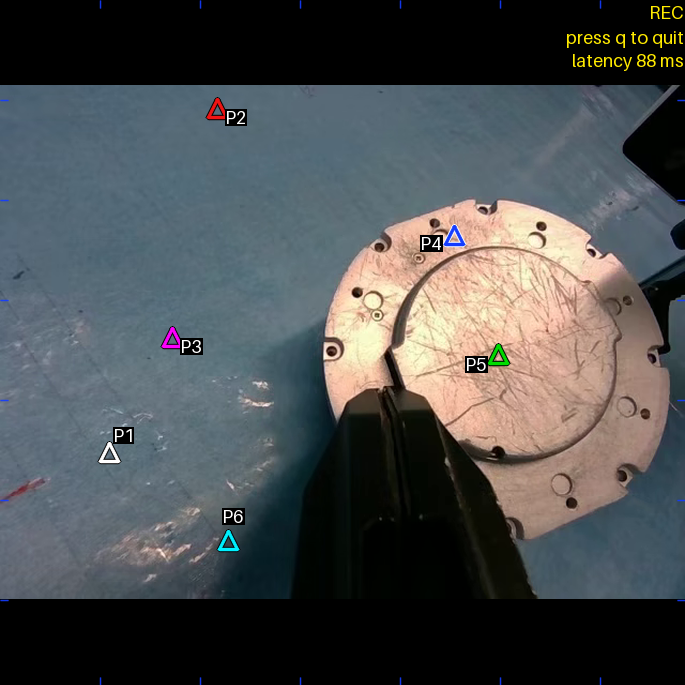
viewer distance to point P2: 20.5 cm.
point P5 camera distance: 11.0 cm.
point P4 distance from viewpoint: 12.3 cm.
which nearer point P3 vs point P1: Point P1.
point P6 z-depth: 11.9 cm.
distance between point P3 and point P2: 13.1 cm.
